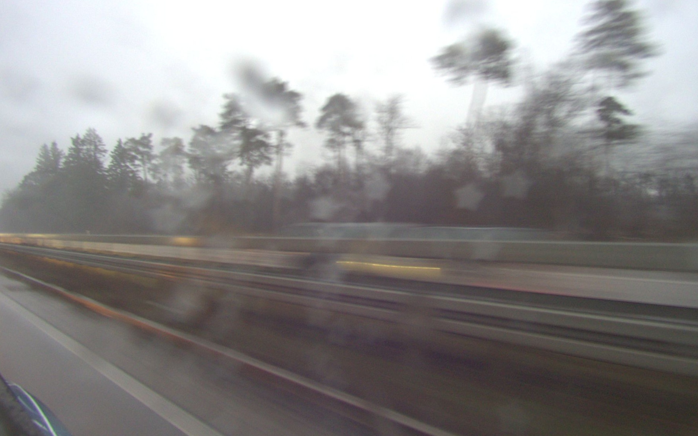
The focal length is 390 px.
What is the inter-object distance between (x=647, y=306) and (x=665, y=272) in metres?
0.69

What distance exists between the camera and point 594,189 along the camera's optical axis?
2468 centimetres

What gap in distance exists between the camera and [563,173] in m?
28.3

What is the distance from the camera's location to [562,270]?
3076mm

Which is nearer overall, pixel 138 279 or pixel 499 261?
pixel 499 261

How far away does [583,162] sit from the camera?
26345 mm

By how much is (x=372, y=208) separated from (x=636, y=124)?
36.2m

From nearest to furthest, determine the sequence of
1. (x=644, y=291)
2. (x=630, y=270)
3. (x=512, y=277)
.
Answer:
(x=630, y=270) < (x=644, y=291) < (x=512, y=277)

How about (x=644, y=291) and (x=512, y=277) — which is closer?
(x=644, y=291)

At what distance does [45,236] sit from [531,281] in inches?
684

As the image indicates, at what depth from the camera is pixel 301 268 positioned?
13.8 meters

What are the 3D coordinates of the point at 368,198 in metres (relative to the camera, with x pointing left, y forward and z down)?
(-0.23, 4.68, -0.23)

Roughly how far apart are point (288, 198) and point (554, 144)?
33.3 meters

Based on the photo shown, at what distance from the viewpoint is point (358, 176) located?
58.2 metres

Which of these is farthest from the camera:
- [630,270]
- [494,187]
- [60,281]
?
[494,187]

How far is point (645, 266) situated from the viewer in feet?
8.91

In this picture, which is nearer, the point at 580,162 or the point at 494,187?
the point at 580,162

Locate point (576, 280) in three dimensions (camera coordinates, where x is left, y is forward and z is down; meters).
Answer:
(-1.85, 3.16, 0.50)

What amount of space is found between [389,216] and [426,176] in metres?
29.0

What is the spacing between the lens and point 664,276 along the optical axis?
8.55 feet

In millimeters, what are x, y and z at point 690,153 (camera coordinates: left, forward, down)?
(-19894, 22621, -3649)

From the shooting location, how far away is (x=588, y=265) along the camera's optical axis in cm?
298

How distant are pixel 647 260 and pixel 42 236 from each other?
60.2ft
